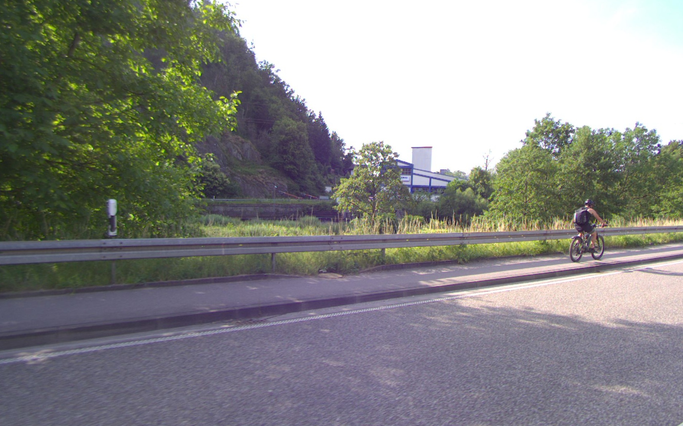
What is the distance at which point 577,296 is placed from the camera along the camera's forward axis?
6.75 metres

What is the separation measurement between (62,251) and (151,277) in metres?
1.26

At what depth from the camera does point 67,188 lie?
7531mm

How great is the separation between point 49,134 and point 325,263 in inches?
208

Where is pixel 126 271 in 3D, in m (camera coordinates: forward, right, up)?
(6.41, -3.55, -0.93)

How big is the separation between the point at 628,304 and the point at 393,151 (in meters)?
25.1

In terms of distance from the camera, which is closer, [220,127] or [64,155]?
[64,155]

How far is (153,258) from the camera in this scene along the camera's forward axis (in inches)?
263

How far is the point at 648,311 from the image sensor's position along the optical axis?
18.8ft

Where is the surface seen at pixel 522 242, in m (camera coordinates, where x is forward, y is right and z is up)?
(11.58, 5.58, -0.88)

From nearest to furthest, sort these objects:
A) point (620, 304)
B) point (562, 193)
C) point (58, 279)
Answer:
point (58, 279) < point (620, 304) < point (562, 193)

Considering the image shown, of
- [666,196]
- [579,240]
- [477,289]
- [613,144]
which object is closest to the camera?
[477,289]

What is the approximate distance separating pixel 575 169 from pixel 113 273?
40935 millimetres

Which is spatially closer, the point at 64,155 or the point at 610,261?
the point at 64,155

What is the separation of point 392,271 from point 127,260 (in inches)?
197

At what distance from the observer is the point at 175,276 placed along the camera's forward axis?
6411 mm

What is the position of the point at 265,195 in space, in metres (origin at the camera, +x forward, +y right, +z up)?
(77.79, -15.43, 3.40)

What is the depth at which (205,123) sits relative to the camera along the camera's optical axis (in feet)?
31.2

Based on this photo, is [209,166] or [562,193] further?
[209,166]

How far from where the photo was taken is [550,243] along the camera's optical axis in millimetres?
12473

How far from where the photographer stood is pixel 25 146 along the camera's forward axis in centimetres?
613

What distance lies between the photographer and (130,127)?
7183 millimetres

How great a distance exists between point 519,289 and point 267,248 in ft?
16.2
